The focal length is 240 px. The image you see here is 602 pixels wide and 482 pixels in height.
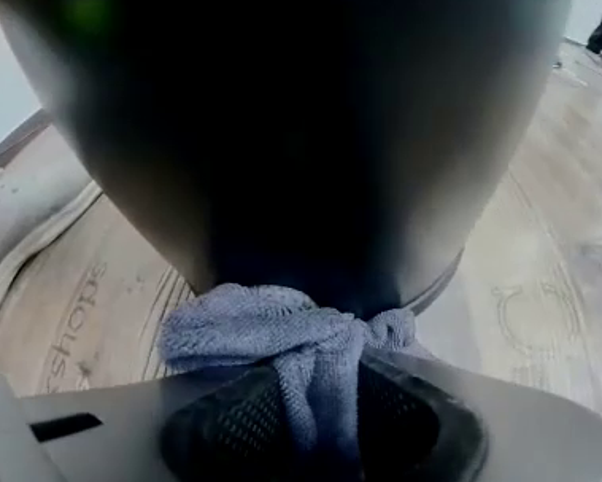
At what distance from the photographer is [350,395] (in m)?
0.086

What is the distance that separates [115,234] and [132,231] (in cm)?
2.4

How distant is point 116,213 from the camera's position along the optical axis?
228mm

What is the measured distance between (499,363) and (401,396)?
3.16 inches

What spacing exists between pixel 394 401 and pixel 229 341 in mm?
61

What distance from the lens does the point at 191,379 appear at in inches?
2.91

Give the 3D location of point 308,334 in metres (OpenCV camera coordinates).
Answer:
(0.003, 0.036, 0.089)

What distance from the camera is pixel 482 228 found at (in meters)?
0.148

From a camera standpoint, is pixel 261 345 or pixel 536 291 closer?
pixel 261 345

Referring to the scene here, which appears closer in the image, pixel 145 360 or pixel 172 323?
pixel 172 323

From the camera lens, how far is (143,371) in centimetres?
12.9

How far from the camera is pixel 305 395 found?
0.275ft

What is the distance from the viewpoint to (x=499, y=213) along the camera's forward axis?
152 mm

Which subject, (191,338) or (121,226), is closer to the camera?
(191,338)

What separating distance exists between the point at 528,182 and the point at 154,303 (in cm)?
33.4

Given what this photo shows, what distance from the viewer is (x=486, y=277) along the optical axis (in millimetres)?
126

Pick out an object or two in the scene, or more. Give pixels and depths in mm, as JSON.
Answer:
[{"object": "blue-grey cloth", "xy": [275, 330], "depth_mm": 87}]

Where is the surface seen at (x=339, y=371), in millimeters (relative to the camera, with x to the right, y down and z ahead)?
(14, 50, 85)
